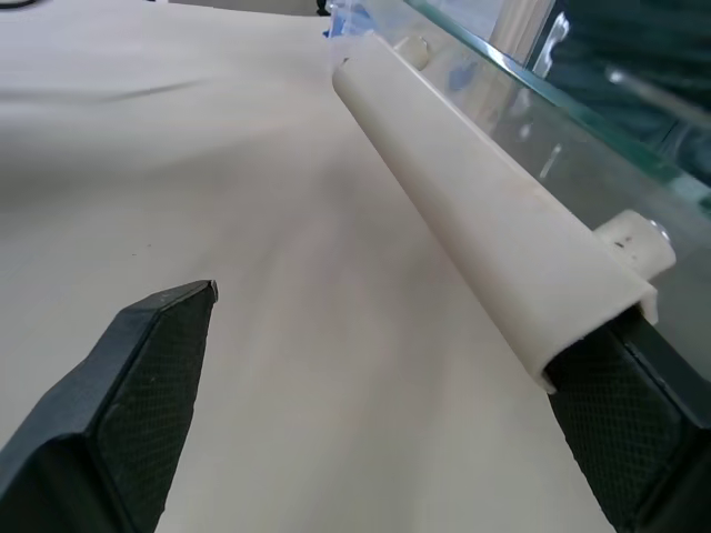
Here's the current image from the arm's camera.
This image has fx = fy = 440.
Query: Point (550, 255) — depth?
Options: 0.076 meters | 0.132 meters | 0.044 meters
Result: 0.076 meters
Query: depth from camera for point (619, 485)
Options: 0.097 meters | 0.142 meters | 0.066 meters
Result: 0.066 meters
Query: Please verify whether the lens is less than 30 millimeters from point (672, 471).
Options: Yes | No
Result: No
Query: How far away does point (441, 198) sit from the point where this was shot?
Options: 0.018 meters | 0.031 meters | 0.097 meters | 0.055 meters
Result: 0.097 meters
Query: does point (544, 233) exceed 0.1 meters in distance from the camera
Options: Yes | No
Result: No
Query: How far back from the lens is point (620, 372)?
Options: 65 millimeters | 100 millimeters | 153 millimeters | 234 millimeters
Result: 65 millimeters
